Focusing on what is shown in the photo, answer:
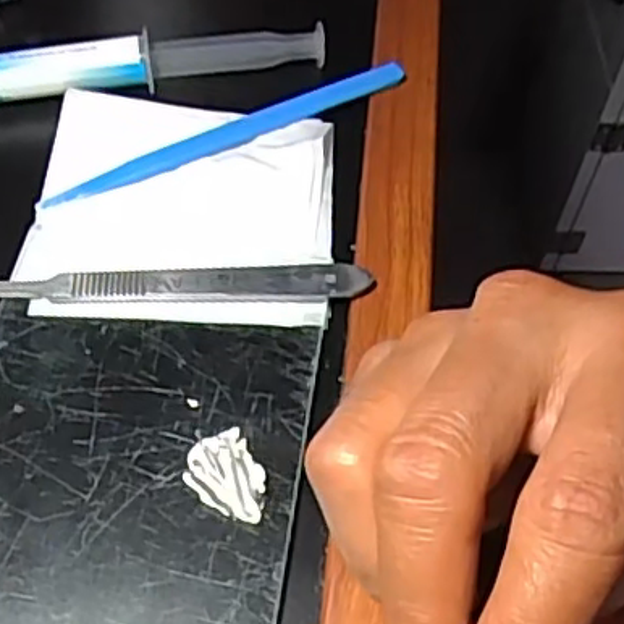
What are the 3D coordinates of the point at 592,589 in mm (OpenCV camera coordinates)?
(48, 49, 158)

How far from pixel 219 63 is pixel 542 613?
246 millimetres

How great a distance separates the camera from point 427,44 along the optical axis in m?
0.358

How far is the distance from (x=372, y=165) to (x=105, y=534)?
156mm

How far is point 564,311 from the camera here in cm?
19.3

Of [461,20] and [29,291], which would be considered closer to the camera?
[29,291]

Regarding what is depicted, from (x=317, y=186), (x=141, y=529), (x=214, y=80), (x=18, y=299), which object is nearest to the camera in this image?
(x=141, y=529)

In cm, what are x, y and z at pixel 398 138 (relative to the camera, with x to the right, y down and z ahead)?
(2.9, -5.9, 33.0)

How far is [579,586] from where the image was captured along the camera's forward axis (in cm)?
15.8

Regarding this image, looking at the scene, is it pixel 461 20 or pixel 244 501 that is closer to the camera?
pixel 244 501

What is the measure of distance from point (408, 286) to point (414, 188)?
0.136 feet

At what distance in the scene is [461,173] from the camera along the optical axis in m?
1.520

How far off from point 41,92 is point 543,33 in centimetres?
109.4

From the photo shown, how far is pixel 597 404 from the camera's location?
173 millimetres

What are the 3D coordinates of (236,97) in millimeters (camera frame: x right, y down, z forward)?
(-30, -80, 354)

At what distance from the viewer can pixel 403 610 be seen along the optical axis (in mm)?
170

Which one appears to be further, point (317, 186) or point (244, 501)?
point (317, 186)

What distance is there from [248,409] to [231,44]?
0.496ft

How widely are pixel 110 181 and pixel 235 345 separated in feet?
0.267

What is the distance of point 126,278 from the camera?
281 millimetres

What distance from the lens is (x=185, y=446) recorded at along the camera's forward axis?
0.815 ft

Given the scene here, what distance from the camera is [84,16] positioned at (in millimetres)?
412

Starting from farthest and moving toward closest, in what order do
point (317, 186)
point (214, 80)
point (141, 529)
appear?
point (214, 80) → point (317, 186) → point (141, 529)
